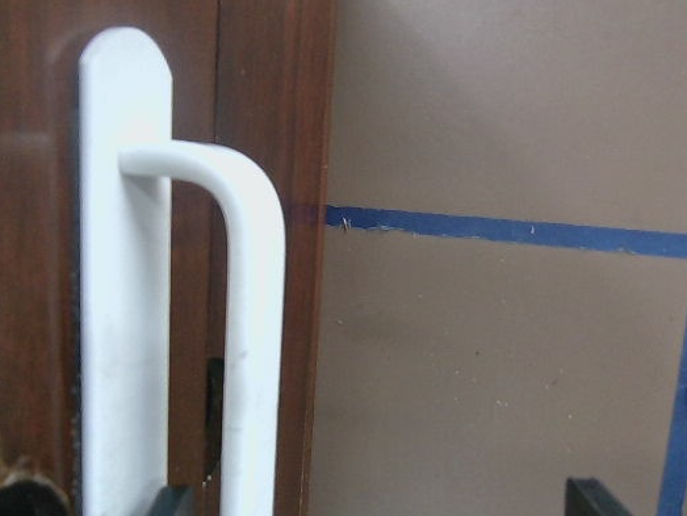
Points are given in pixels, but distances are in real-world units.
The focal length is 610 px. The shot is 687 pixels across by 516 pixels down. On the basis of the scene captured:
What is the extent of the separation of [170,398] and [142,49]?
0.282 ft

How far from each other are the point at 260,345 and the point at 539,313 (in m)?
0.174

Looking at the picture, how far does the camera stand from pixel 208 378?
16.5 centimetres

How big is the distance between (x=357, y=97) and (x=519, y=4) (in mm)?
75

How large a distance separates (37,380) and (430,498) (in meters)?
0.218

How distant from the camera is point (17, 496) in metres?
0.108

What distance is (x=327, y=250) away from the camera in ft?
0.929

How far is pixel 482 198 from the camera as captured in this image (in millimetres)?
261

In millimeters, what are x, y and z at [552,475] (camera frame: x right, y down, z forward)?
(91, 95, 266)

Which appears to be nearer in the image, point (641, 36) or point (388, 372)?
point (641, 36)

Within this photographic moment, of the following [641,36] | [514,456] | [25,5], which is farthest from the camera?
[514,456]

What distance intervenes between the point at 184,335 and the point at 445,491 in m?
0.176

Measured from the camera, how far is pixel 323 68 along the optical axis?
25.8 cm

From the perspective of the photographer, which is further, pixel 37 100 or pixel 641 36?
pixel 641 36

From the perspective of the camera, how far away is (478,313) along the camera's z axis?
267mm

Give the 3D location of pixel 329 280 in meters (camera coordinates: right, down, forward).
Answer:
(-0.007, 0.010, 0.285)

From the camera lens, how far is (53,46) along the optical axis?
107 mm

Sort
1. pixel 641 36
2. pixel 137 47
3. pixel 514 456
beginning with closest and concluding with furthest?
pixel 137 47 → pixel 641 36 → pixel 514 456

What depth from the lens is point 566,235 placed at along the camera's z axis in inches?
9.98

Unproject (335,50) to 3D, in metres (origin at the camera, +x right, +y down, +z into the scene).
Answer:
(-0.004, -0.092, 0.272)

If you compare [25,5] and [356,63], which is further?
[356,63]

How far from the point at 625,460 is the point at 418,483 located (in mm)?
90

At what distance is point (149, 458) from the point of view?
136 mm
